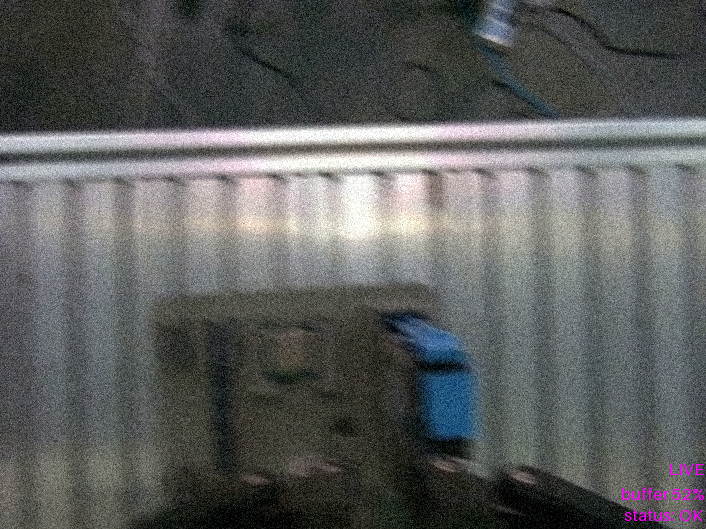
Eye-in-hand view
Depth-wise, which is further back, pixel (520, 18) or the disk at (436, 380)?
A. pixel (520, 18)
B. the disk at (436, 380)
A
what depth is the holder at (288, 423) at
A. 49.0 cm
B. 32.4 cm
B
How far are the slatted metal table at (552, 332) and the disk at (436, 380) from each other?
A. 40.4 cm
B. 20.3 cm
B
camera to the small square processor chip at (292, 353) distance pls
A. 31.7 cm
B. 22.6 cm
A
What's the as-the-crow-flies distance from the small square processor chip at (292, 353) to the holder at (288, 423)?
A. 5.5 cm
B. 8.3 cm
A
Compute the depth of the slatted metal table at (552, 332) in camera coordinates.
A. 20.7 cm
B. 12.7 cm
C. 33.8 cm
C
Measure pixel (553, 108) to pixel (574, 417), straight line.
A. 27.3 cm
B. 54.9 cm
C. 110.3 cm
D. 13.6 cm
C
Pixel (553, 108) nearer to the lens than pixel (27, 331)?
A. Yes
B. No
B
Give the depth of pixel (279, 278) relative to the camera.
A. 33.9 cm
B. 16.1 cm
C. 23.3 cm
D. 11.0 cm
A
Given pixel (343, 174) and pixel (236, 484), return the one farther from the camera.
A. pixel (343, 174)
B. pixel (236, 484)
A
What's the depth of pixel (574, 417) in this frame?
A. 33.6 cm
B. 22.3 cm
A
